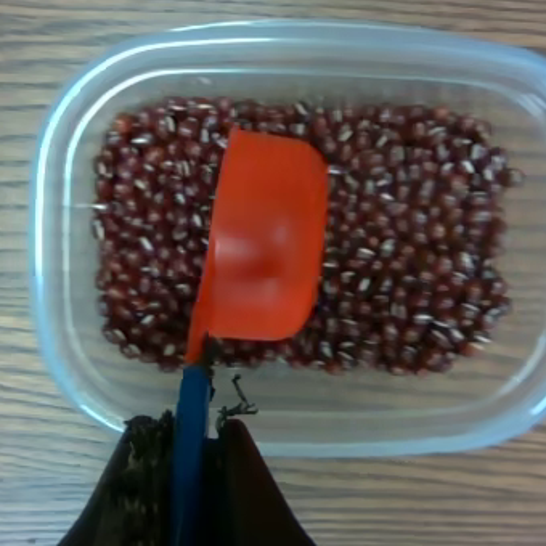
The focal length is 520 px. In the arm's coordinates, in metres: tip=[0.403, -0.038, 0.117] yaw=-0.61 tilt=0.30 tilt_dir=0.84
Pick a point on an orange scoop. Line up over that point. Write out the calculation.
Orange scoop: pixel (259, 243)
Where the gripper would land: (203, 446)
Error right in the picture: about 0.016 m
Error up in the picture: about 0.032 m
Picture right, in the arm's axes = (cos(yaw), sin(yaw)) = (cos(-0.61), sin(-0.61)) = (0.820, -0.573)
Picture up, in the arm's axes = (-sin(yaw), cos(yaw)) = (0.573, 0.820)
Move = error right * picture right + error up * picture up = 0.016 * (0.820, -0.573) + 0.032 * (0.573, 0.820) = (0.031, 0.017) m
New position = tip + move = (0.403, -0.038) + (0.031, 0.017) = (0.434, -0.021) m
Distance to move = sqrt(0.031^2 + 0.017^2) = 0.035 m
Lined up before moving (within 0.02 m)? 0.035 >= 0.02, so no
